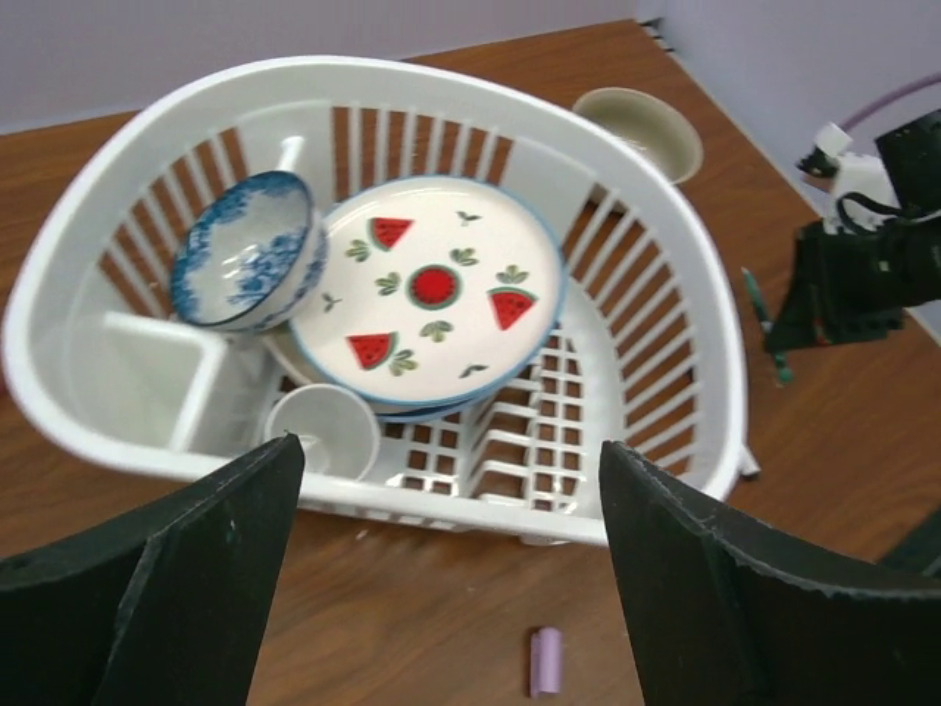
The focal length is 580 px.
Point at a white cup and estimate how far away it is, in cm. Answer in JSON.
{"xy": [334, 425], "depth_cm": 36.8}
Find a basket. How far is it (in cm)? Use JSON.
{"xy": [136, 390], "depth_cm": 36.5}
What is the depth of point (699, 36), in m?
0.82
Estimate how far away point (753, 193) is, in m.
0.69
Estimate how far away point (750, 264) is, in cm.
62.9
